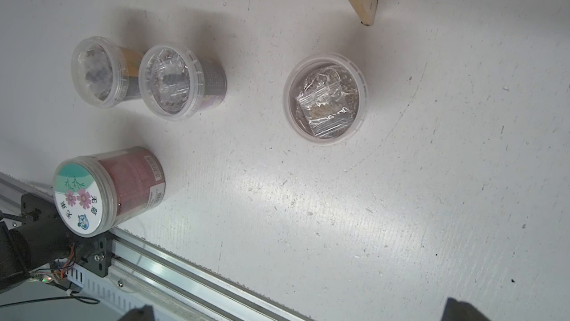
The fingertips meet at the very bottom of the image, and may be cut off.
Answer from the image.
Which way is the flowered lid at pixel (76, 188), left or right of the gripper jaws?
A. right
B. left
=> B
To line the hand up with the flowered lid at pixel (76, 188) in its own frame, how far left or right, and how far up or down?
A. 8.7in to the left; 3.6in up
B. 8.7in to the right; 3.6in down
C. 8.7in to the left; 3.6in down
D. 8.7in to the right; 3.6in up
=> C
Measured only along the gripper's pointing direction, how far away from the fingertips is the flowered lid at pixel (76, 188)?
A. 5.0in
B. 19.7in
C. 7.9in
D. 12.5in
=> C
